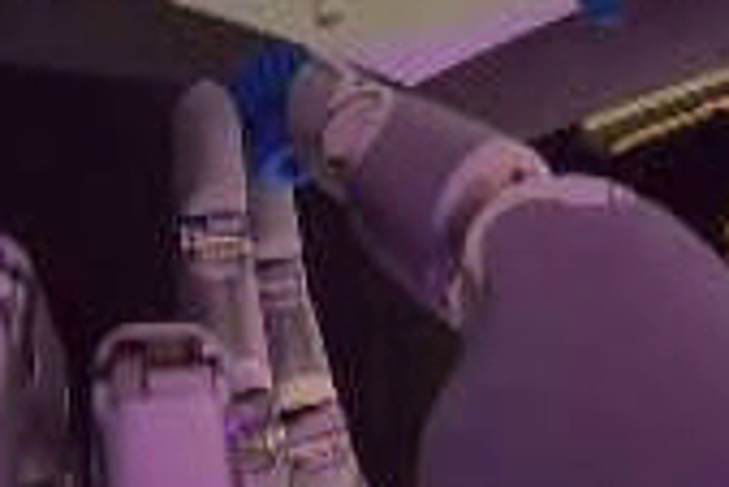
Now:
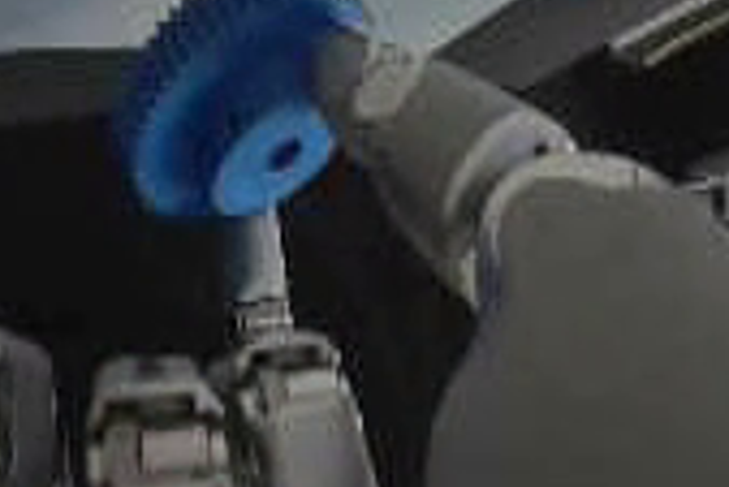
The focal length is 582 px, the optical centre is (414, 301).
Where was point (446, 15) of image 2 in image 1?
[444, 32]
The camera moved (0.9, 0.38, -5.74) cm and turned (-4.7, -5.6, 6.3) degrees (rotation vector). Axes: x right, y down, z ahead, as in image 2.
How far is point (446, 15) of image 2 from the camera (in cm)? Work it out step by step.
Match in image 1: (444, 32)
Lens distortion: too large to triangulate
Depth ≈ 30.6 cm
